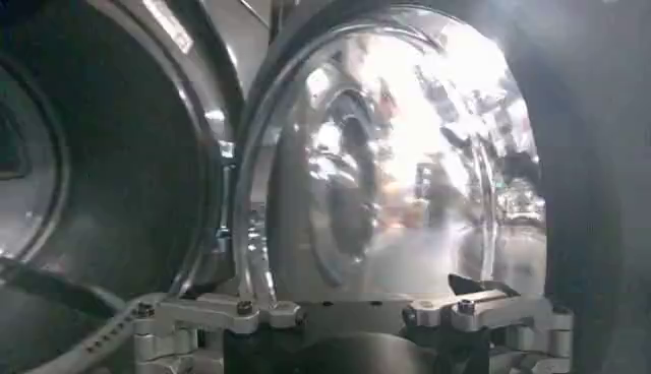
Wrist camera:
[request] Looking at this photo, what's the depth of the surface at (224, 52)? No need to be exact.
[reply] 49 cm.
